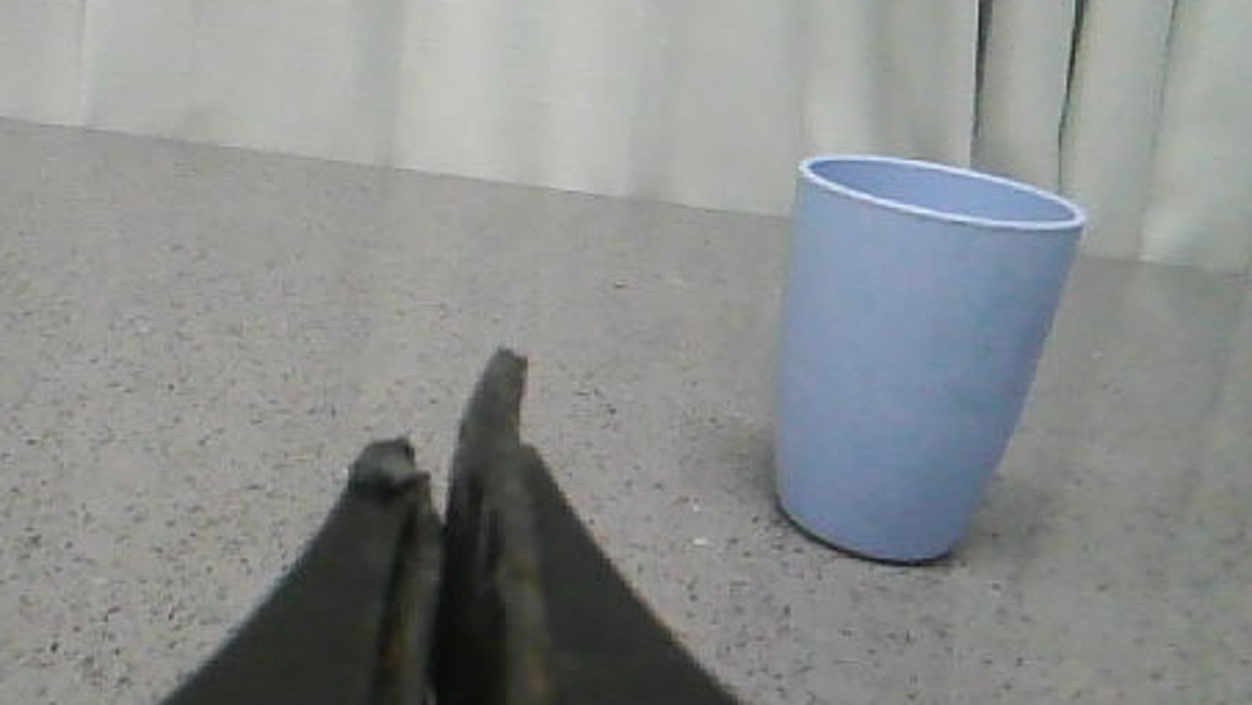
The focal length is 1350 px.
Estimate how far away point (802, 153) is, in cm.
80.1
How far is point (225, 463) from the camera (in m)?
0.40
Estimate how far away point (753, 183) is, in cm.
80.7
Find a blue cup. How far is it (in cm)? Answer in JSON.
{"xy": [924, 277], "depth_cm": 35.9}
